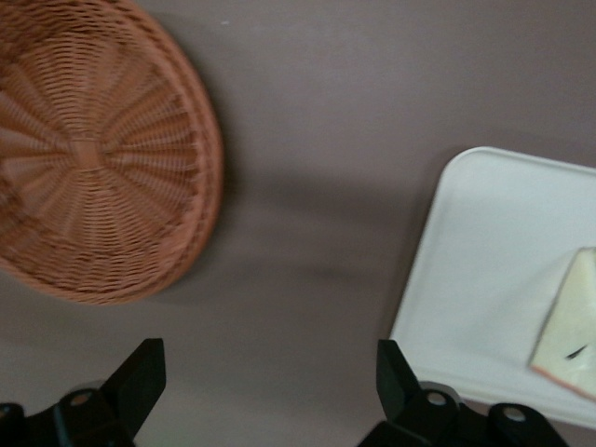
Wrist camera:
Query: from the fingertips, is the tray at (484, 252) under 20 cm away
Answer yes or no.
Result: No.
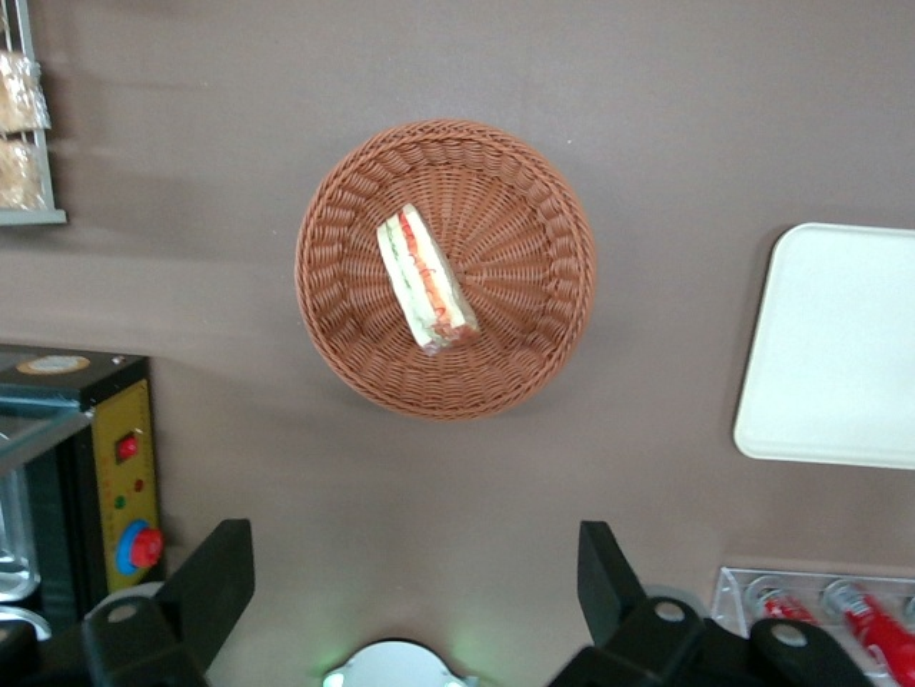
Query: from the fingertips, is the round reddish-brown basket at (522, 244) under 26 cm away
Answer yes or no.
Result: No.
